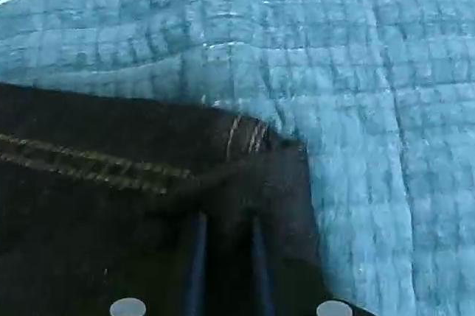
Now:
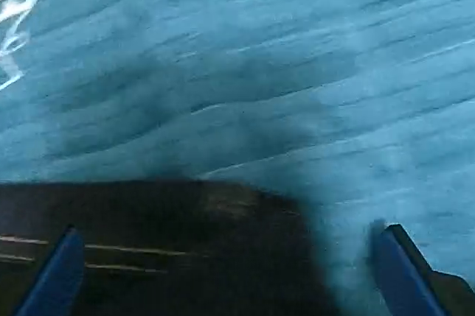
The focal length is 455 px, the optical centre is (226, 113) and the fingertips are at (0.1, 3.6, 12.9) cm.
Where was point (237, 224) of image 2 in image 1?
[244, 153]
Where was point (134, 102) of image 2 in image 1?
[153, 29]
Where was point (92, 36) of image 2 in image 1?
out of view
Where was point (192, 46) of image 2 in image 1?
out of view
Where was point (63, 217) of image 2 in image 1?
[68, 123]
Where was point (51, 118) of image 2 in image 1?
[62, 32]
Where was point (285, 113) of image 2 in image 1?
[298, 63]
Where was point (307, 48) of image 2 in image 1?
[324, 13]
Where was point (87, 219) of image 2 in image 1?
[94, 128]
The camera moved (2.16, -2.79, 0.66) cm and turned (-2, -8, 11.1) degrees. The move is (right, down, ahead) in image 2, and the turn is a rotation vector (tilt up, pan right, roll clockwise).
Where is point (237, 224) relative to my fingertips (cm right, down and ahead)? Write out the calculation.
In image 1: (244, 153)
Lens distortion: small
Without the rotation = (244, 153) rotated by (2, 8, -11.1) degrees = (314, 127)
Disparity in y = 127 − 224 = -97 px
Pixels from centre = 127 − 113 = 14 px
Depth = (focal length × move down − pixels from centre × move ahead) ÷ disparity = (455 × (-2.79) − 14 × 0.66) ÷ (-97) = (-1269.45 − 9.24) ÷ (-97) = -1278.69 ÷ (-97) = 13.2 cm
Right of the camera = (x − centre x) × depth ÷ focal length = (237 − 226) × 13.2 ÷ 455 = 0.3 cm
Down from the camera = (y − centre y) × depth ÷ focal length = (224 − 113) × 13.2 ÷ 455 = 3.2 cm
Offset = (right, down, depth) − fingertips = (0.3, 3.2, 13.2) − (0.1, 3.6, 12.9) = (0.2, -0.4, 0.3) cm
Between the fingers? yes
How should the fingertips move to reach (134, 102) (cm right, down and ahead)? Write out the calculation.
In image 1: (153, 29)
Lens distortion: small
Without the rotation = (153, 29) rotated by (2, 8, -11.1) degrees = (200, 23)
Disparity in y = 23 − 102 = -79 px
Pixels from centre = 23 − 113 = -90 px
Depth = (focal length × move down − pixels from centre × move ahead) ÷ disparity = (455 × (-2.79) − (-90) × 0.66) ÷ (-79) = (-1269.45 − (-59.4)) ÷ (-79) = -1210.05 ÷ (-79) = 15.3 cm
Right of the camera = (x − centre x) × depth ÷ focal length = (134 − 226) × 15.3 ÷ 455 = -3.1 cm
Down from the camera = (y − centre y) × depth ÷ focal length = (102 − 113) × 15.3 ÷ 455 = -0.4 cm
Offset = (right, down, depth) − fingertips = (-3.1, -0.4, 15.3) − (0.1, 3.6, 12.9) = (-3.2, -4.0, 2.4) cm
Between the fingers? no
